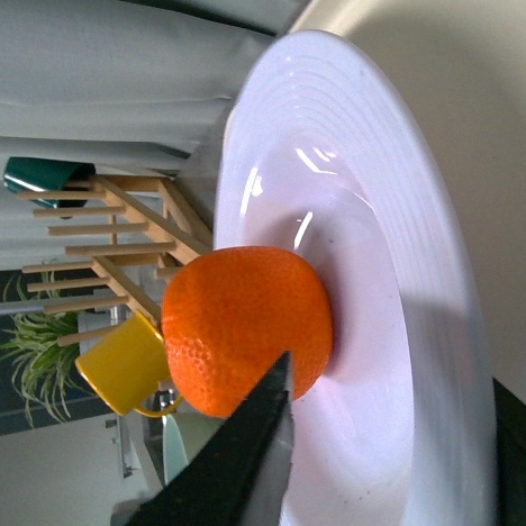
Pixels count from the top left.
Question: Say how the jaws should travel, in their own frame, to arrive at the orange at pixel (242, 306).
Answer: 1.6 inches left / 1.1 inches down / 2.4 inches forward

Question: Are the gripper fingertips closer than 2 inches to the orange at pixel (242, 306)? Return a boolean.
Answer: false

